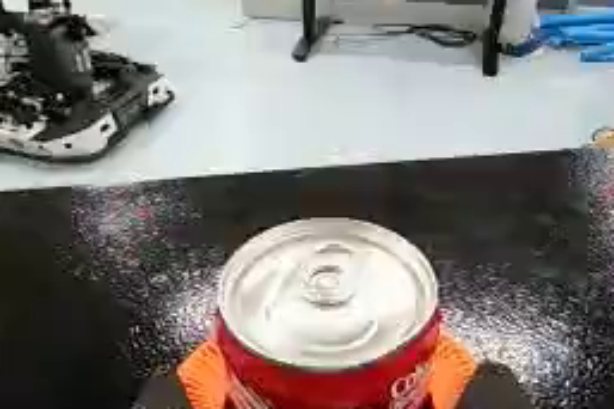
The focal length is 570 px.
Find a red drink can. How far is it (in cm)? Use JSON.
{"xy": [330, 297], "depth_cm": 14.1}
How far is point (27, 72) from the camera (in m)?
2.029
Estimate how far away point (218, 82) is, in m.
2.460
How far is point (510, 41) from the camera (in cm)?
268.9
